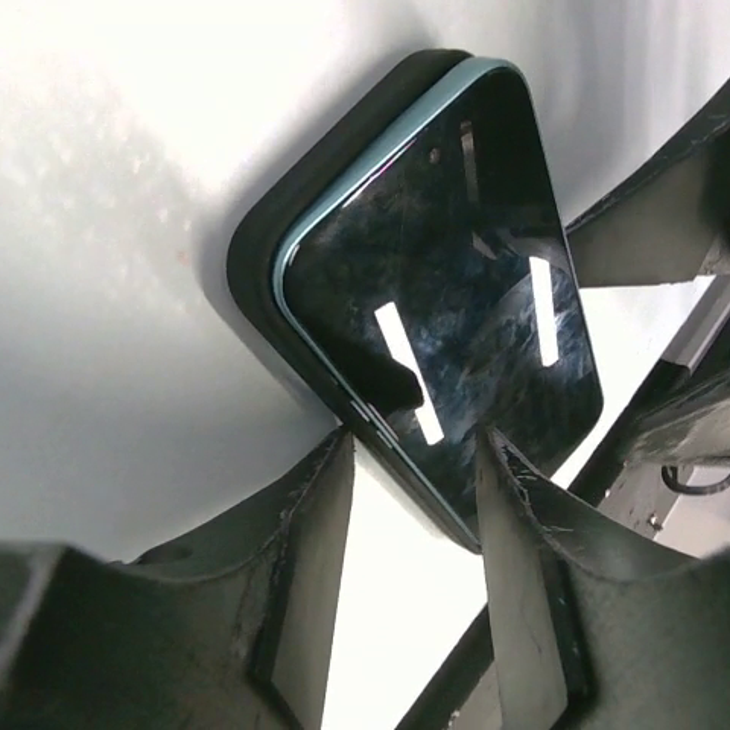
Does the black phone case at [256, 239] lie left or right of the jaws?
Options: left | right
left
